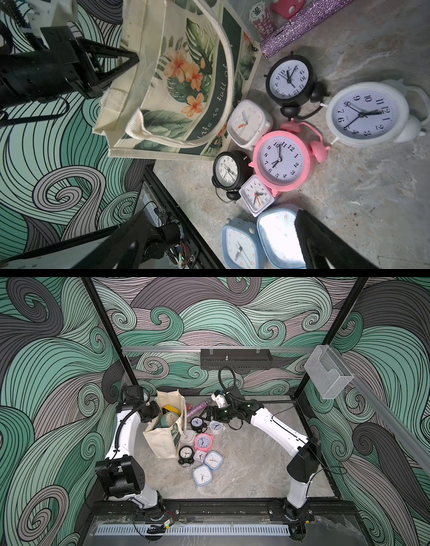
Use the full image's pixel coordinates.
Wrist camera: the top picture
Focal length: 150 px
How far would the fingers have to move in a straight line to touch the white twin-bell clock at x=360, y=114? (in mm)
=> It's 254 mm.
